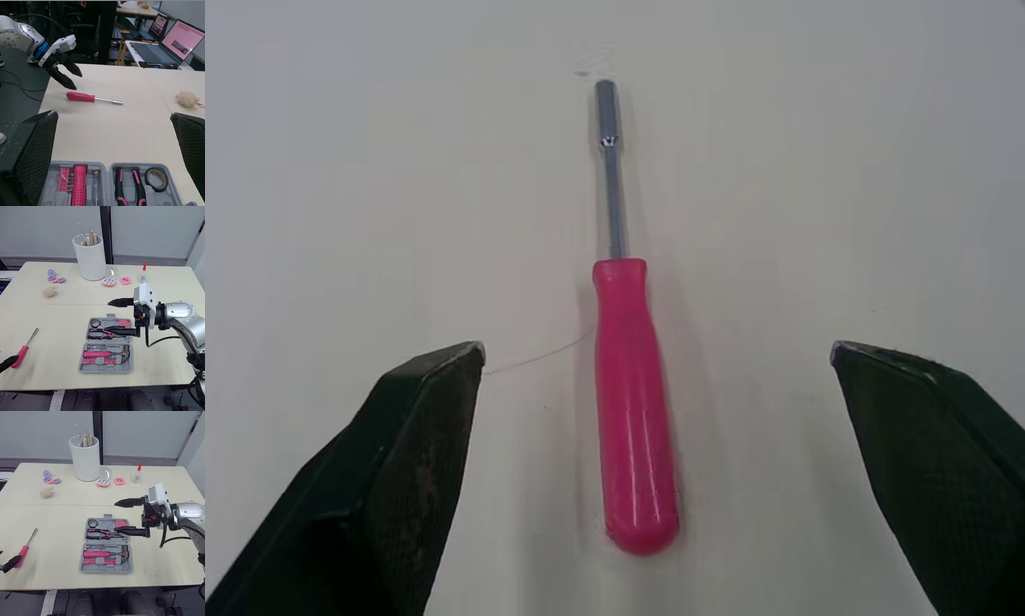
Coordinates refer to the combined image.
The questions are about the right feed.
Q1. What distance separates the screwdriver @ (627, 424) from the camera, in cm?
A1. ~13.5 cm.

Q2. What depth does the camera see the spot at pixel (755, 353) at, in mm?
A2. ~163 mm.

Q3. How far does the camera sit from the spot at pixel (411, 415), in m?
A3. ~0.067 m.

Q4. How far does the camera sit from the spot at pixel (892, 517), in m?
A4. ~0.081 m.

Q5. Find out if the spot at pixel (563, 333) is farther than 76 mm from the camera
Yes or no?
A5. Yes.

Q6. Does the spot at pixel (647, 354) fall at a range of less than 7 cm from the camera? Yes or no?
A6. No.

